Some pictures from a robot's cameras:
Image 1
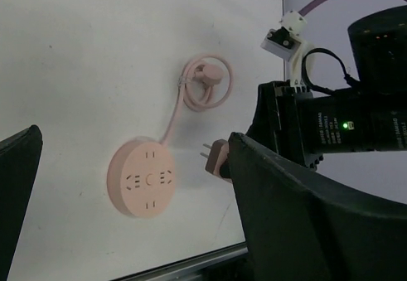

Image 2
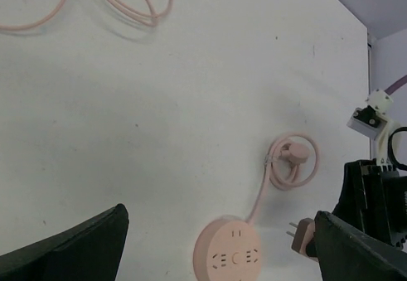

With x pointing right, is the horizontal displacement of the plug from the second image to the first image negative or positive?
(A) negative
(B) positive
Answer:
A
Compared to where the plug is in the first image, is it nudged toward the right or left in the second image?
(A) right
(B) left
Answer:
A
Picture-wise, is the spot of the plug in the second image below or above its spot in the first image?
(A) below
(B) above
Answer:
A
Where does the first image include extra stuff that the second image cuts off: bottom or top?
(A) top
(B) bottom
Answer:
B
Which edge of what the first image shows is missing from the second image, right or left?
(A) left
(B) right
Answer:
B
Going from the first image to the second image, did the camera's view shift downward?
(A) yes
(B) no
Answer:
B
